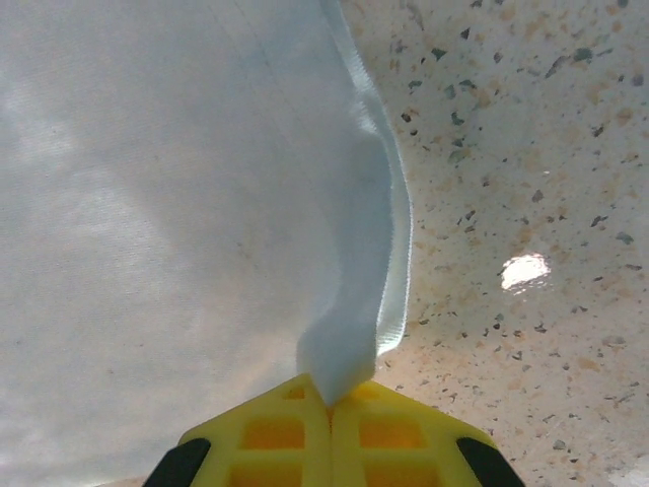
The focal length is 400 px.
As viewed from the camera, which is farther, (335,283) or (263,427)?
(335,283)

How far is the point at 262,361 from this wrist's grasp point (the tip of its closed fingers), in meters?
0.030

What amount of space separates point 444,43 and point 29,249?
0.125 metres

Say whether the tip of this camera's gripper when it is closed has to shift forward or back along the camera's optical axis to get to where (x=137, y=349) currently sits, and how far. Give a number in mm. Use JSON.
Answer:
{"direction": "forward", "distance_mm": 30}

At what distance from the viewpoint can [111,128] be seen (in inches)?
3.85

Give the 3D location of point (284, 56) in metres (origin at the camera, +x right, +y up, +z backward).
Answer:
(-0.009, 0.041, -0.084)

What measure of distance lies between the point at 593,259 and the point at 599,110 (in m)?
0.032

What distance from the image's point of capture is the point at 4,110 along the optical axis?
0.333 ft

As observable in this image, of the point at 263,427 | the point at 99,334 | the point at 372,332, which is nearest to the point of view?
the point at 263,427

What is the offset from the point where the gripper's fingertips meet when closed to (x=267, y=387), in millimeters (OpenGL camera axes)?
(-19, -7, -25)

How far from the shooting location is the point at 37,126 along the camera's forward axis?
102mm

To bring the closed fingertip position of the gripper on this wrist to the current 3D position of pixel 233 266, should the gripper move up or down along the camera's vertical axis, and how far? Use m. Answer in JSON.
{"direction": "up", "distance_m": 0.030}

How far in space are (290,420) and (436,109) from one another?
68 mm

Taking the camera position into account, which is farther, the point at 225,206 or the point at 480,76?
the point at 225,206

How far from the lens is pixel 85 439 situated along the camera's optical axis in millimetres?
144

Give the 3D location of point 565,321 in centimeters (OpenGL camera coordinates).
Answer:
(5.7, -1.7, -9.4)

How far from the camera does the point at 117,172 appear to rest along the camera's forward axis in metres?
0.102

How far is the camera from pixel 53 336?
0.419ft

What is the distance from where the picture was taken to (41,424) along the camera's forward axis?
0.478ft

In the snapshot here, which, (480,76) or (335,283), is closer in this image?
(480,76)

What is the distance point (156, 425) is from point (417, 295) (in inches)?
3.95

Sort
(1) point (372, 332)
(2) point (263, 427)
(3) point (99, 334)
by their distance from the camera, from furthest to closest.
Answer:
(3) point (99, 334), (1) point (372, 332), (2) point (263, 427)

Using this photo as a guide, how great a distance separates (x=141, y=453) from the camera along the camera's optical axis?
14.1cm

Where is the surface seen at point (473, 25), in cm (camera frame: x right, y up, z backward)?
(2.8, 4.3, -7.6)

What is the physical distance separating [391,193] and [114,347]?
9.9 cm

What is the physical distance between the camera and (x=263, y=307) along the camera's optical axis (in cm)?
10.8
